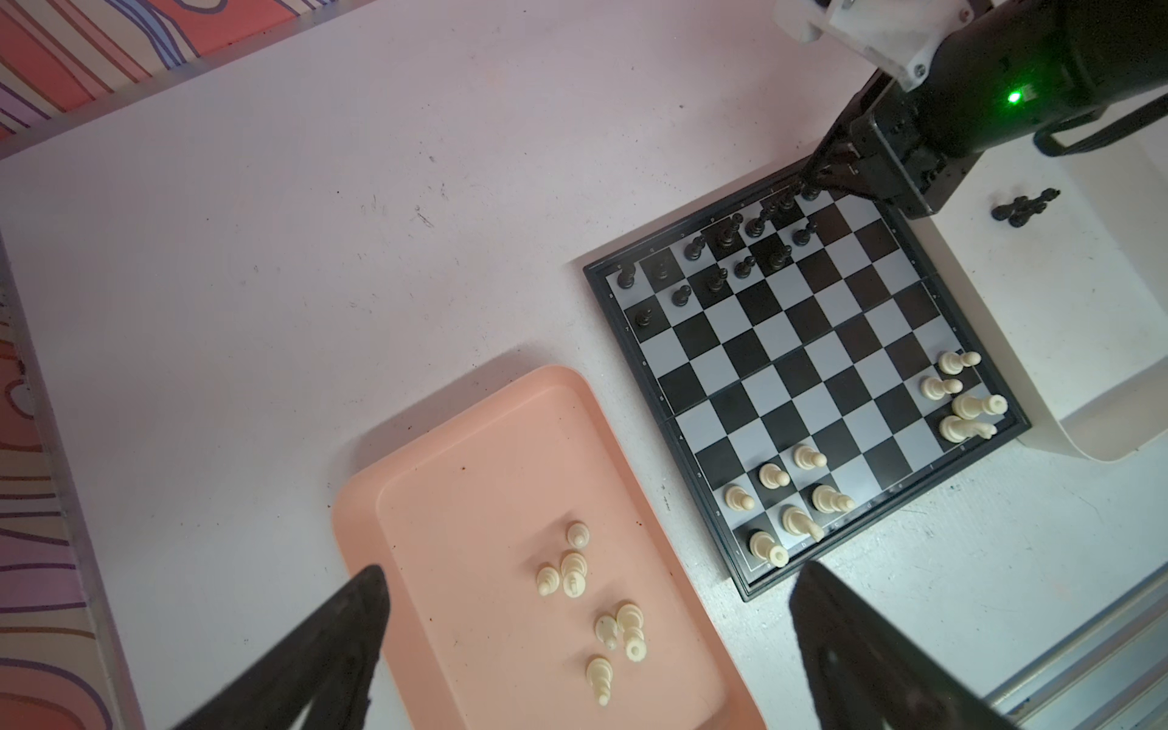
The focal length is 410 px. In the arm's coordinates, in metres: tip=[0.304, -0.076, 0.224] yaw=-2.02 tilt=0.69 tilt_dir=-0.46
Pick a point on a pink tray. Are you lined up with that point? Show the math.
Pink tray: pixel (460, 510)
Spot straight below the gripper: (579, 503)
Gap right in the image: about -0.088 m
Gap up in the image: about -0.005 m
Image right, in the arm's axes = (cos(yaw), sin(yaw)) = (cos(-2.02), sin(-2.02)) = (-0.434, -0.901)
Image up, in the arm's axes = (-sin(yaw), cos(yaw)) = (0.901, -0.434)
Move = gap right * image right + gap up * image up = -0.088 * (-0.434, -0.901) + (-0.005) * (0.901, -0.434) = (0.034, 0.081) m
New position = tip + move = (0.304, -0.076) + (0.034, 0.081) = (0.338, 0.005) m
Length of the move = sqrt(0.034^2 + 0.081^2) = 0.088 m
Lined up (within 0.02 m)? 0.088 >= 0.02, so no
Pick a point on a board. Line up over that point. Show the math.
Board: pixel (792, 358)
Spot straight below the gripper: (579, 503)
Gap right in the image: about 0.160 m
Gap up in the image: about 0.097 m
Image right, in the arm's axes = (cos(yaw), sin(yaw)) = (cos(-2.02), sin(-2.02)) = (-0.434, -0.901)
Image up, in the arm's axes = (-sin(yaw), cos(yaw)) = (0.901, -0.434)
Move = gap right * image right + gap up * image up = 0.160 * (-0.434, -0.901) + 0.097 * (0.901, -0.434) = (0.018, -0.186) m
New position = tip + move = (0.304, -0.076) + (0.018, -0.186) = (0.322, -0.262) m
Length of the move = sqrt(0.018^2 + (-0.186)^2) = 0.187 m
Lined up before moving (within 0.02 m)? 0.187 >= 0.02, so no
